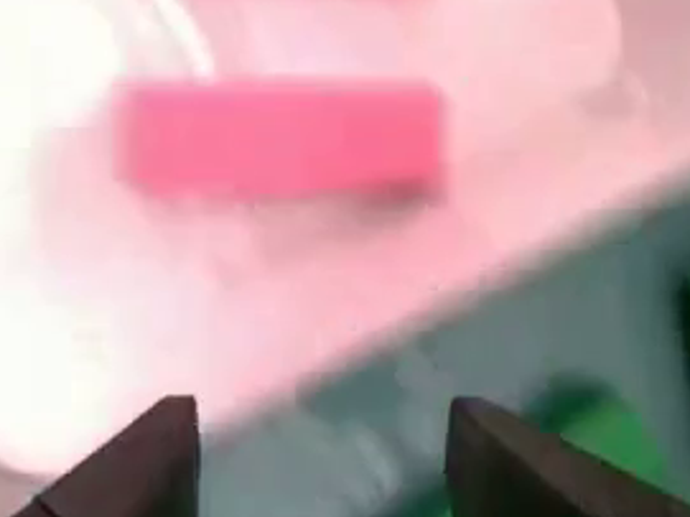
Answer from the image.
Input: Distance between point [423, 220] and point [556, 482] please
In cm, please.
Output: 14.3 centimetres.
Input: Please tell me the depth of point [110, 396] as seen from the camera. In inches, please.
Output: 7.9 inches.
